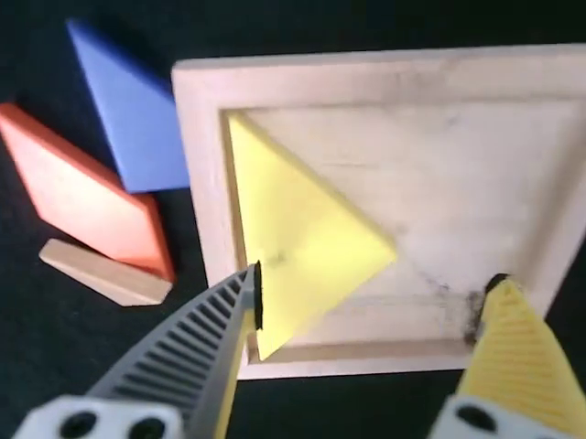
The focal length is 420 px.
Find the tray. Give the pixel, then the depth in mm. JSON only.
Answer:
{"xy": [197, 183], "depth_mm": 121}

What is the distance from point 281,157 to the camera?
0.116 m

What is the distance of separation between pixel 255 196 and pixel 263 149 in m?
0.015

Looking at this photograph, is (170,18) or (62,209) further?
(62,209)

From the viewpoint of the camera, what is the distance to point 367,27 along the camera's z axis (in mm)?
106

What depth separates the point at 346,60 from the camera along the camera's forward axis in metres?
0.104

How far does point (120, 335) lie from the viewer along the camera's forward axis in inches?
6.64

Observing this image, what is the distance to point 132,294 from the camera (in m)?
0.137

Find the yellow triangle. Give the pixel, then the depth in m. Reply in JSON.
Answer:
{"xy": [301, 248], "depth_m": 0.131}

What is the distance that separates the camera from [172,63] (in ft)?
0.369

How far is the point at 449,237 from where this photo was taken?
139 millimetres

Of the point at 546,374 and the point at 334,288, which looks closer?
the point at 546,374

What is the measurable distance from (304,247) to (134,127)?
6.1cm

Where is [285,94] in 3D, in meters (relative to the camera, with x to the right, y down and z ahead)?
(0.001, -0.031, 0.109)

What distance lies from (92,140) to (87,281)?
50 mm

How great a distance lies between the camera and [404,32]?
0.106m

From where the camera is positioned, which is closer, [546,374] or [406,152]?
[546,374]

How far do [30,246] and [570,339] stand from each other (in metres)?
0.205

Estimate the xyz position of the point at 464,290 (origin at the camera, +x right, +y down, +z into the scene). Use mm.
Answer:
(65, 28, 151)
